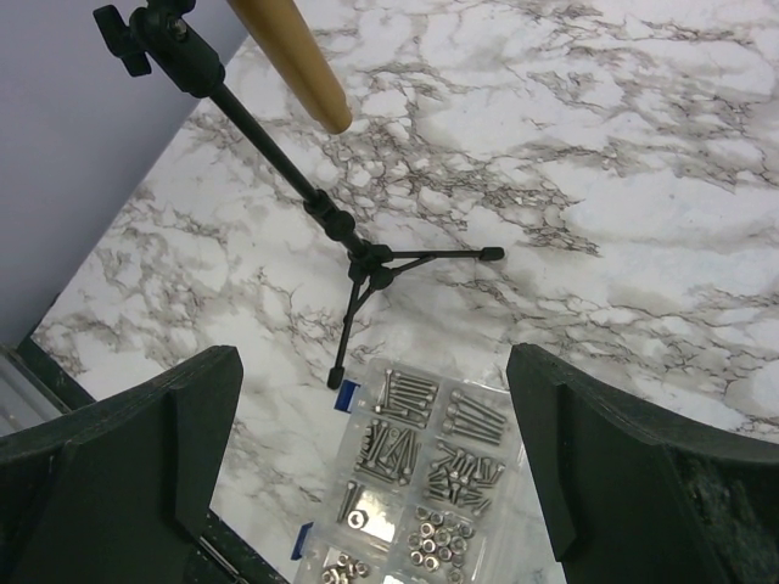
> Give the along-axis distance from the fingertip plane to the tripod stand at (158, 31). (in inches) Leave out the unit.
5.1
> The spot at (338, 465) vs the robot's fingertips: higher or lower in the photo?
lower
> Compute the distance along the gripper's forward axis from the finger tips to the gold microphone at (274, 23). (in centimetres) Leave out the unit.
20.5
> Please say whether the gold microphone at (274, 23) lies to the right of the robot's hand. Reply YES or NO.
NO
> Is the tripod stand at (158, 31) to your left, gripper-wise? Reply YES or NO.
YES
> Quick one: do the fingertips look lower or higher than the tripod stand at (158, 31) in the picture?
lower
